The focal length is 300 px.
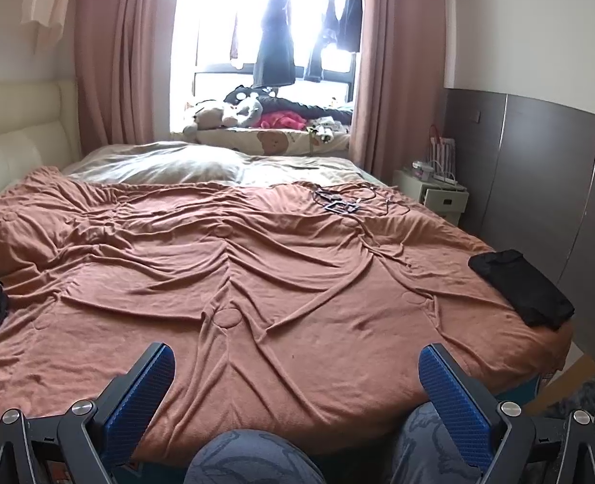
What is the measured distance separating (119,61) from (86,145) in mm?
562

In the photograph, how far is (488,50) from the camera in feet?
4.56

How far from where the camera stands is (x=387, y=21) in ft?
4.92

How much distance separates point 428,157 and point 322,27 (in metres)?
1.28

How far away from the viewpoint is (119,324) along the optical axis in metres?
0.45

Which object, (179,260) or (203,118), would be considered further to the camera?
(203,118)

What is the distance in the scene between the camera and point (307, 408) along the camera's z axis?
0.34 metres

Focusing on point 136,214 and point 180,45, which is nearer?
point 136,214

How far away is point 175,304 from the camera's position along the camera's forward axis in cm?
52.5

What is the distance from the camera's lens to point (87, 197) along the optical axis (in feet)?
2.94

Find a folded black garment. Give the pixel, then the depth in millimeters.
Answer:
[525, 288], 597 millimeters

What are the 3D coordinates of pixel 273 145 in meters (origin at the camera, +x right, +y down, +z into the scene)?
(-0.155, -0.640, 1.873)

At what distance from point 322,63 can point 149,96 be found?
139.4 cm

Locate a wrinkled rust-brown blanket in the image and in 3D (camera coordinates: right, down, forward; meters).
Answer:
(219, 251), at (-0.193, 0.024, 0.717)

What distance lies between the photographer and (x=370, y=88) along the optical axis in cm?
169.6

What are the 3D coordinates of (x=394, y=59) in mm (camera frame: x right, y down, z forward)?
(657, -1239, 1642)

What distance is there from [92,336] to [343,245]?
0.65 m

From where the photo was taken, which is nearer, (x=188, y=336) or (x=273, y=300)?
(x=188, y=336)

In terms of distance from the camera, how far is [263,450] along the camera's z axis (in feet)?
0.75
